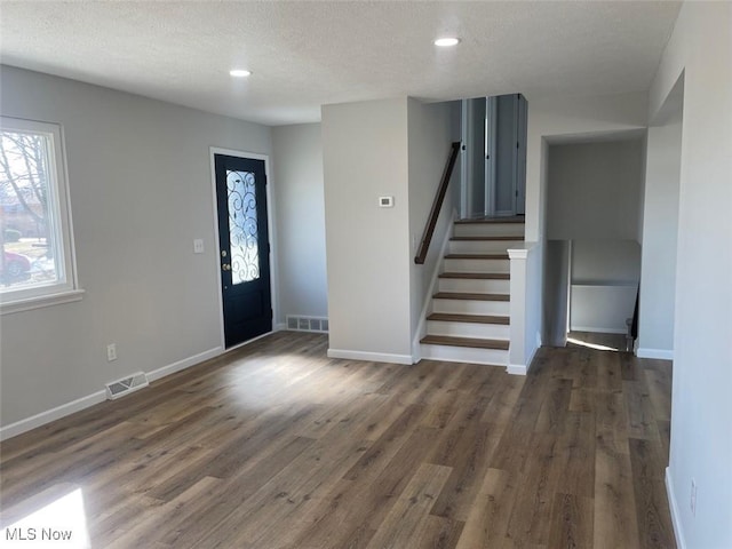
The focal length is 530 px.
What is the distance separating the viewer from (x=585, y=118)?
15.7ft

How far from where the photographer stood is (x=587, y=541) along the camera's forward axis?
2.26 metres

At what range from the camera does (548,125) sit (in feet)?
16.2

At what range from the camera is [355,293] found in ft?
16.6

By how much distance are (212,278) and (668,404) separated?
13.3 feet

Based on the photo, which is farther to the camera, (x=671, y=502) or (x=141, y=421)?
(x=141, y=421)

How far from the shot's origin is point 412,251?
4.84 meters

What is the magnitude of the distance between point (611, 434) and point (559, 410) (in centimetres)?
46

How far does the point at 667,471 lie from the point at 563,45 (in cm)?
243

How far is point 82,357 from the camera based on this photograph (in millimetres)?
3922

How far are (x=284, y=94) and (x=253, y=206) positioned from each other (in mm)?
1747

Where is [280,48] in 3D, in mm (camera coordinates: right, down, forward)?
(-504, -1336, 3135)

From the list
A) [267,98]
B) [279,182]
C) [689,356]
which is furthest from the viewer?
[279,182]

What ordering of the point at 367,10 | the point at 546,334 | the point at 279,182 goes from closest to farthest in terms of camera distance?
the point at 367,10
the point at 279,182
the point at 546,334

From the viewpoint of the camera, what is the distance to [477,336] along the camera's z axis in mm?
5062

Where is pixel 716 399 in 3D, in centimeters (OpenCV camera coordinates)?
(107, 38, 162)

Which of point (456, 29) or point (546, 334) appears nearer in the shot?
point (456, 29)

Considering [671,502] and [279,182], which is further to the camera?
[279,182]

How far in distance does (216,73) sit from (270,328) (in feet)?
10.8

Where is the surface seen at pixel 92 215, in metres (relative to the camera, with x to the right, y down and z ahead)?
(-2.05, -0.44, 3.96)

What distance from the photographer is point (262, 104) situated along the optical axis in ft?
15.8

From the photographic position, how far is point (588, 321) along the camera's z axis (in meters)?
7.83

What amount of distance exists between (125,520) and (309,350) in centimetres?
304
